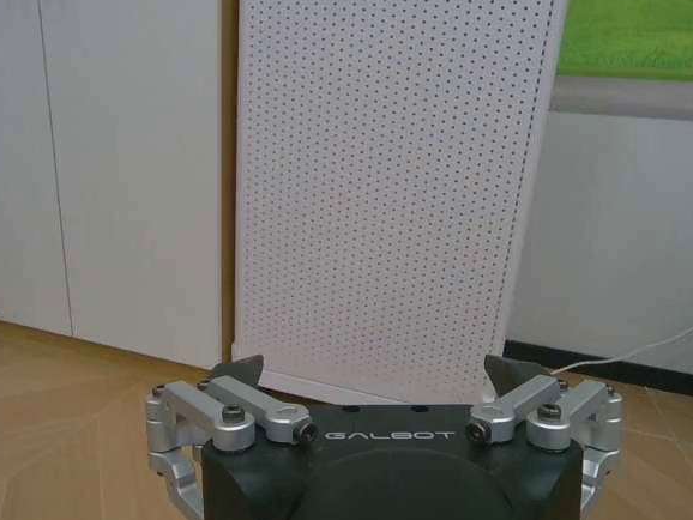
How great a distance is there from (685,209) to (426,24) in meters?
0.841

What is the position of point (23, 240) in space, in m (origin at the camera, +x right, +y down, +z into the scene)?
(-0.759, -0.047, 1.107)

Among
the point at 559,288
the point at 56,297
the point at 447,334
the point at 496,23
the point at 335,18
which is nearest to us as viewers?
the point at 496,23

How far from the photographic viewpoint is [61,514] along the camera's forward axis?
0.757 meters

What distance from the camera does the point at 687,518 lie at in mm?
846

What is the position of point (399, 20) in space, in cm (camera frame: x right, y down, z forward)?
(8.8, -39.2, 76.6)

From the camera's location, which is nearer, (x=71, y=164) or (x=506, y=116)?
(x=506, y=116)

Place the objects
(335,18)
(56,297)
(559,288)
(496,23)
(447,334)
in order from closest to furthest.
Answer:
(496,23) → (335,18) → (447,334) → (56,297) → (559,288)

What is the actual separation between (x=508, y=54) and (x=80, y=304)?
1.050 meters

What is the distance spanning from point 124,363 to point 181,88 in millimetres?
695

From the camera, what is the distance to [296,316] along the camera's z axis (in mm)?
972

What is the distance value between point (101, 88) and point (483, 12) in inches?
29.13

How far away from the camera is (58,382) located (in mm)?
1093

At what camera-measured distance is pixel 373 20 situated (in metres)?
0.778

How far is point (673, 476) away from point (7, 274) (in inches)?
61.30

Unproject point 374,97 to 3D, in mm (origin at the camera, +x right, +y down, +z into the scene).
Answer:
(49, -280, 811)

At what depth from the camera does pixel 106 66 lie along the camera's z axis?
928mm

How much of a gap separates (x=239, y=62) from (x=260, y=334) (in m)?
0.544

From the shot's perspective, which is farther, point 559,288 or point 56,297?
point 559,288

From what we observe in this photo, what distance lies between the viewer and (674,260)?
1.178 m

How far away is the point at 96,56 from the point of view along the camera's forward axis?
92.8 centimetres

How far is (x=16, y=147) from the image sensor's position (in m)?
1.041

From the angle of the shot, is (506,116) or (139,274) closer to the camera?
(506,116)
